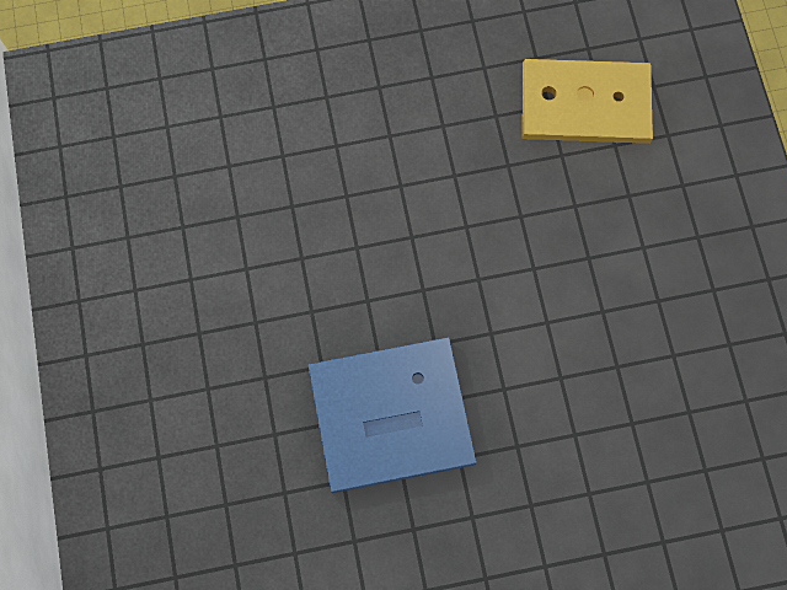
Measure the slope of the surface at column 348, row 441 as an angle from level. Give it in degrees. 0
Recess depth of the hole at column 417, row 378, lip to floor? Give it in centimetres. 0.8
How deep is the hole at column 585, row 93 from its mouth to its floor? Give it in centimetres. 0.4
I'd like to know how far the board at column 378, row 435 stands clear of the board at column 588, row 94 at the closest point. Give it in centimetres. 19.9
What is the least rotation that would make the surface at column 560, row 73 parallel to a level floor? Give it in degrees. 0
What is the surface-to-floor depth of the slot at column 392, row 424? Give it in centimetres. 0.5
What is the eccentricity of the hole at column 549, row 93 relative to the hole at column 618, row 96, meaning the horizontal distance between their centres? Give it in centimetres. 6.2
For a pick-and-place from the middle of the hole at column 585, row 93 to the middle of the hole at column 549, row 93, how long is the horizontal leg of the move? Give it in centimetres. 3.3
